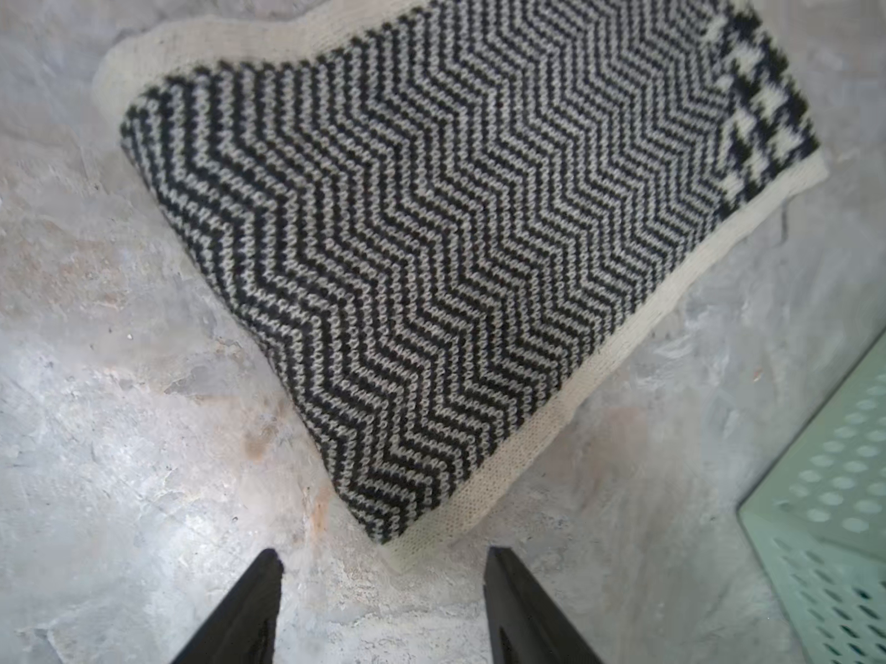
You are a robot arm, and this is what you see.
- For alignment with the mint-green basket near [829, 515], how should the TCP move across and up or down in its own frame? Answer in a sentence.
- To center the mint-green basket near [829, 515] on the tool axis, the gripper moves 10.1 inches right and 3.8 inches down.
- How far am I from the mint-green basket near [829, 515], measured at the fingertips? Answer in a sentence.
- The mint-green basket near [829, 515] lies roughly 11.4 inches from the fingertips.
